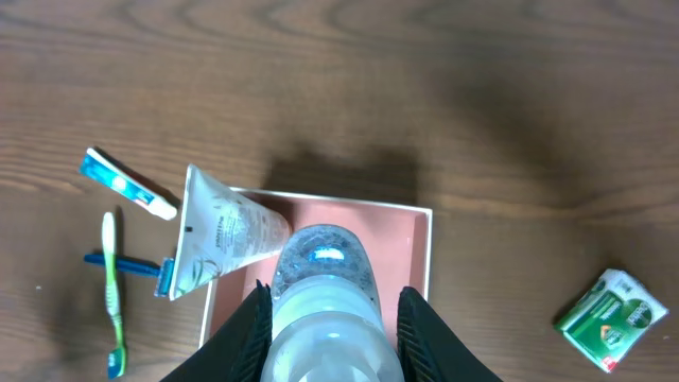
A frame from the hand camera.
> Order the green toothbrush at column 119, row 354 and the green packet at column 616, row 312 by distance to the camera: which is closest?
the green packet
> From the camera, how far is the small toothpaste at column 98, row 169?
41.7 centimetres
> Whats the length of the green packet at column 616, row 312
8.9 centimetres
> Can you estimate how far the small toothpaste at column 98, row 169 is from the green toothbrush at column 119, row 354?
21.9 centimetres
